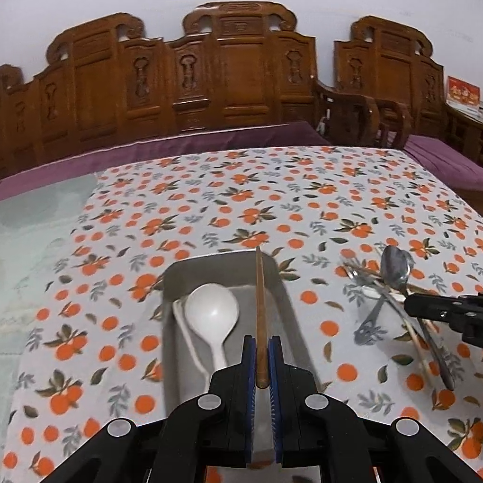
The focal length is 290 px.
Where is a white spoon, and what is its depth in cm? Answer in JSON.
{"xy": [211, 308], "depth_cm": 30.2}
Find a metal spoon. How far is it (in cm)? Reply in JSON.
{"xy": [395, 261], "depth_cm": 24.2}
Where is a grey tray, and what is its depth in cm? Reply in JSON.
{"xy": [232, 269], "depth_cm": 33.3}
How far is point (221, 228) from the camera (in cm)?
44.5
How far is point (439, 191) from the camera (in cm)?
58.3
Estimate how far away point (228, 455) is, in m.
0.067
